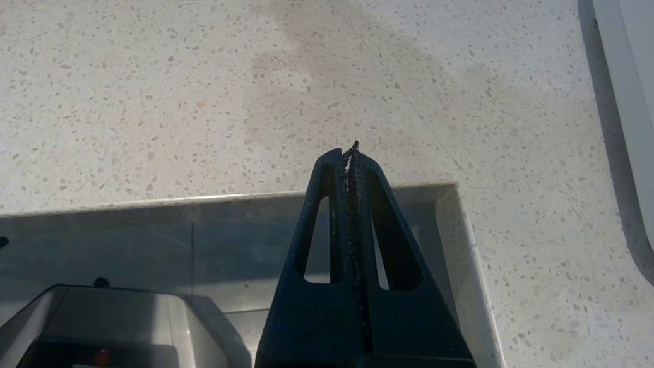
Compute the depth of the spot at (409, 29) in camera coordinates. I need it in inches.
11.0 in.
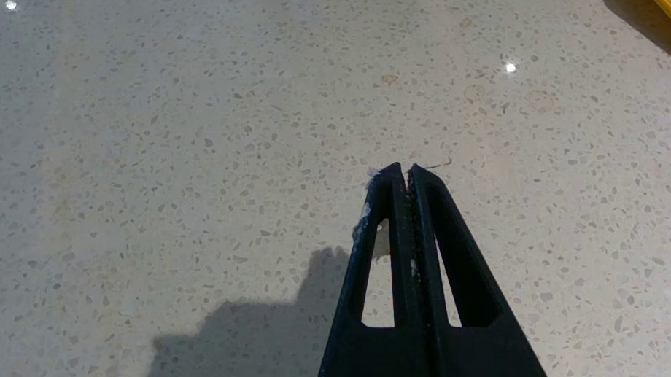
Compute the depth of the spot at (353, 161) in camera coordinates. I need it in inches.
9.7 in.
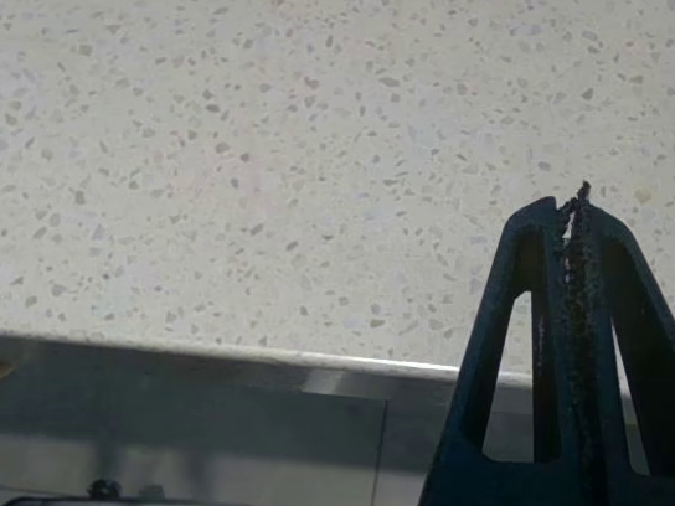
Compute the depth of the spot at (334, 155) in camera coordinates. I need it in inches.
9.8 in.
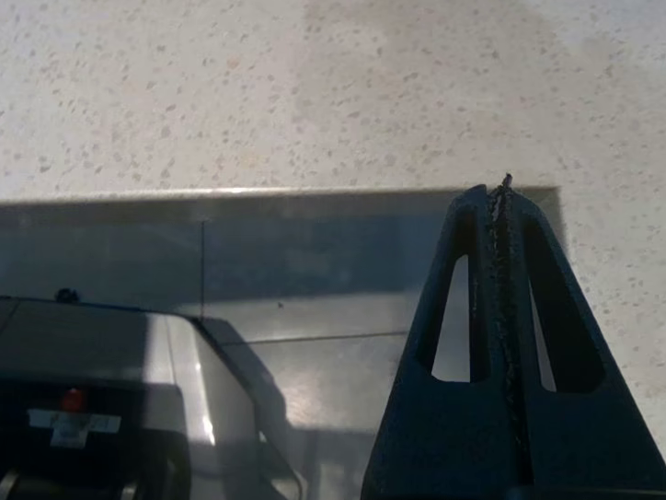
Compute the depth of the spot at (234, 31) in camera coordinates. I need it in inches.
10.9 in.
